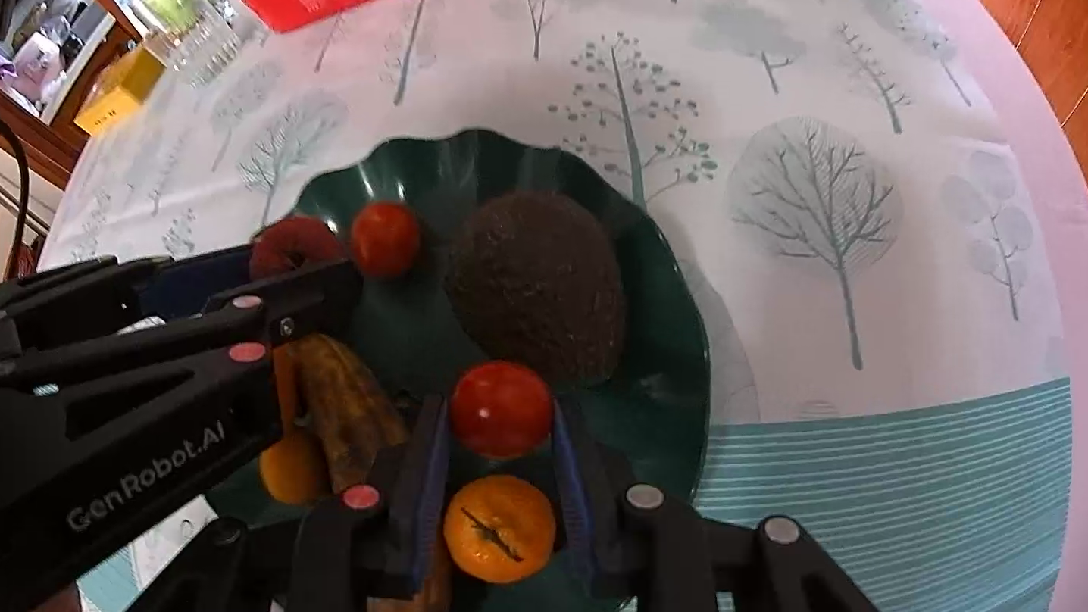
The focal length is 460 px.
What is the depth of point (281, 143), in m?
0.29
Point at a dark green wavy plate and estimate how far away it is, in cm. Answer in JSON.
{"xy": [651, 410], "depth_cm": 15.3}
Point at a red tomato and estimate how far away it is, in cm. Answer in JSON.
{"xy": [499, 401], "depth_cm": 11.3}
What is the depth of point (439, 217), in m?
0.22
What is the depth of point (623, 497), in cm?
7.9
